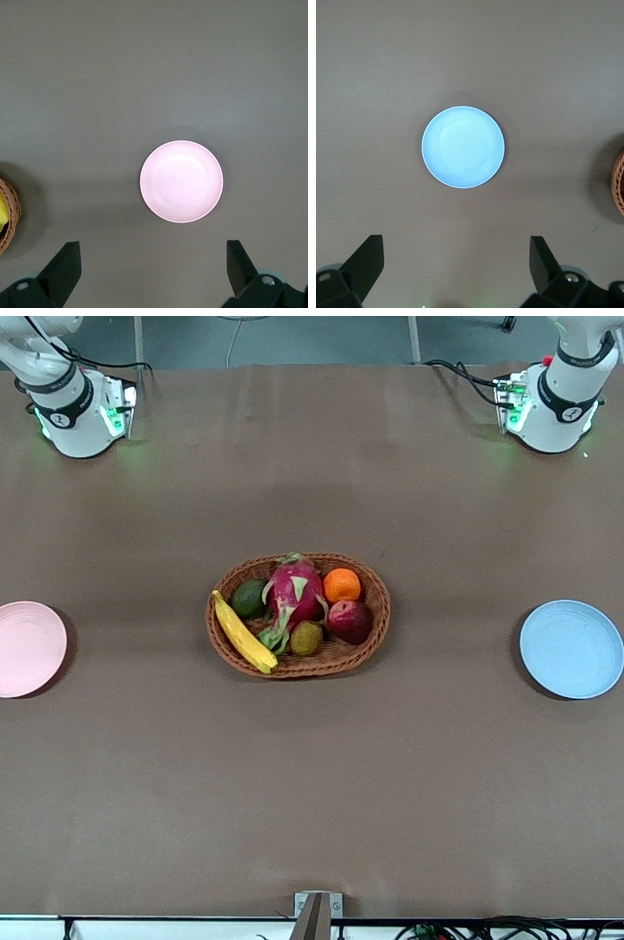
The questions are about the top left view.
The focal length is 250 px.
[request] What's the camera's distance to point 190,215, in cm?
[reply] 59.3cm.
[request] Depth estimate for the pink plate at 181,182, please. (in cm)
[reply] 59.9cm.
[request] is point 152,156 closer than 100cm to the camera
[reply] Yes.
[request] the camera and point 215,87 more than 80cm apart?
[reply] No.
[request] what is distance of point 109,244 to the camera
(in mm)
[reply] 628mm.
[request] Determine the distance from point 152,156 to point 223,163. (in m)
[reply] 0.175m.
